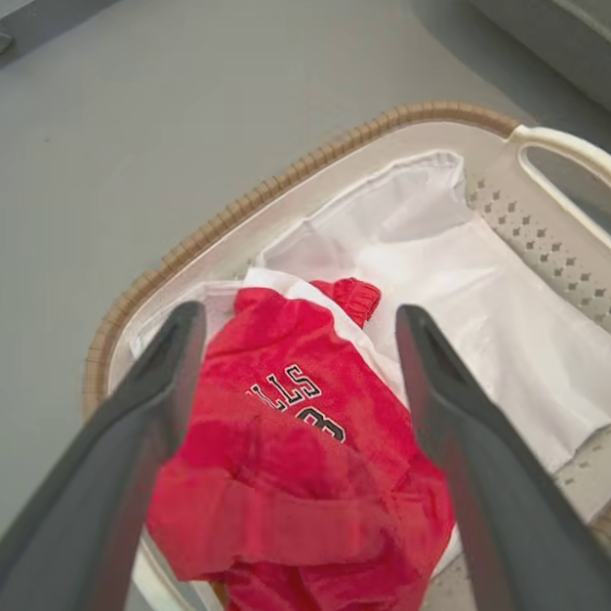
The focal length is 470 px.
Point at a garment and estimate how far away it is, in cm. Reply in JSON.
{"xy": [396, 233], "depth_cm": 35.0}
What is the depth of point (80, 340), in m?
0.40
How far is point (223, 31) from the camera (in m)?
0.52
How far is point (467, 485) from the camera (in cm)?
7.1
